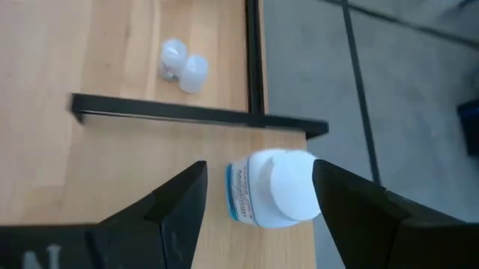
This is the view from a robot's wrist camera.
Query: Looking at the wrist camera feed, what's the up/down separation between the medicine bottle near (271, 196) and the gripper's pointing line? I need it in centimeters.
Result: 2.2 centimetres down
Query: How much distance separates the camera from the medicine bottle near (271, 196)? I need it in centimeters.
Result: 13.1 centimetres
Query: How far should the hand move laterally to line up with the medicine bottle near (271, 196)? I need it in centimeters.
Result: 0.7 centimetres to the right
